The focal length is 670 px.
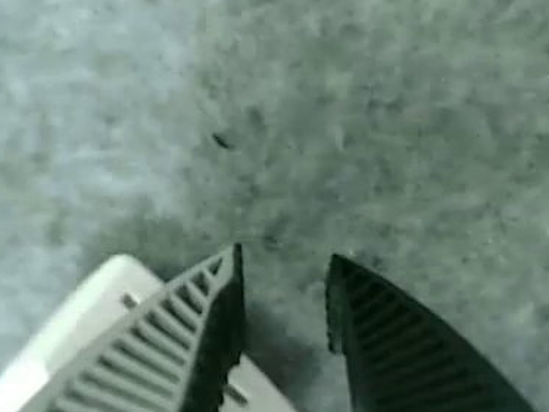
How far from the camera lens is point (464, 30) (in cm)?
10.0

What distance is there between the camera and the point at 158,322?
3.83 inches

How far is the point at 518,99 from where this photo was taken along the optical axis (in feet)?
0.342

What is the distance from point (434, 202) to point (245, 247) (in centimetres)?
3.2

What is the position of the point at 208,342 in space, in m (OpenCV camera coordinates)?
(-0.009, 0.018, 0.094)

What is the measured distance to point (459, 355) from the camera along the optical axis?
90 mm

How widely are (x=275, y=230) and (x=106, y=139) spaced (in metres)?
0.030

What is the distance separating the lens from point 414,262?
0.369 ft

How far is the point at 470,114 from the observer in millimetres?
105

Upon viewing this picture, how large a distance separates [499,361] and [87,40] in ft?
0.285

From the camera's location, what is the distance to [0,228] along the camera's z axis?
0.352 feet

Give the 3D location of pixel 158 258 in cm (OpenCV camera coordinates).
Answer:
(-1.9, 0.8, 11.0)

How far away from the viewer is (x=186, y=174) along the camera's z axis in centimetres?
10.6

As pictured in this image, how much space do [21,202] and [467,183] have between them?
7.1 cm

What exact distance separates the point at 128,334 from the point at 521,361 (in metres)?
0.068

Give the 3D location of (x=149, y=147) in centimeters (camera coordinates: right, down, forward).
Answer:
(-1.9, -0.9, 10.4)

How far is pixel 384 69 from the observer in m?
0.102

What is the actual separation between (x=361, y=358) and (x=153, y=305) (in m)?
0.030
